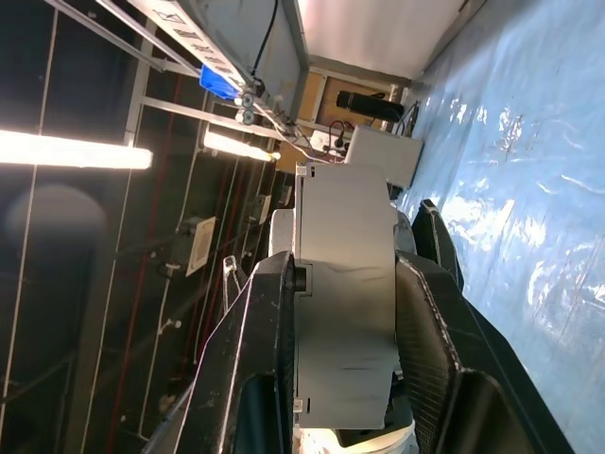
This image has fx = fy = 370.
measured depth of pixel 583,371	0.219m
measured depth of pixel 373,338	0.091m
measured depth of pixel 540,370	0.254m
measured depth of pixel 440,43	0.869m
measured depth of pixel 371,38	0.961m
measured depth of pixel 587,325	0.226m
